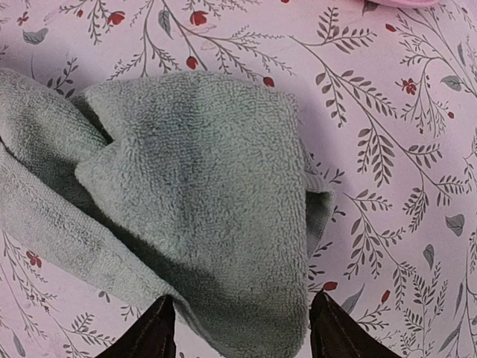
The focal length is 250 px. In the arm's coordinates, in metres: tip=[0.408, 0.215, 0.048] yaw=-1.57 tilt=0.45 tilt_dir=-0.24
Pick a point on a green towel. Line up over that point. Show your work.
Green towel: at (153, 186)
Spot straight below the gripper: (243, 307)
Gap right in the image ≈ -0.032 m
Gap up in the image ≈ 0.050 m
Image right, in the arm's axes = (cos(yaw), sin(yaw)) = (cos(-1.57), sin(-1.57)) = (0.001, -1.000)
Image up, in the arm's axes = (-sin(yaw), cos(yaw)) = (1.000, 0.001)
Move = gap right · image right + gap up · image up = -0.032 · (0.001, -1.000) + 0.050 · (1.000, 0.001) = (0.050, 0.032) m
Goal = tip + move = (0.408, 0.215) + (0.050, 0.032) = (0.458, 0.247) m
Distance to move = √(0.050² + 0.032²) = 0.059 m
Lined up before the move (within 0.02 m)? 0.059 ≥ 0.02, so no
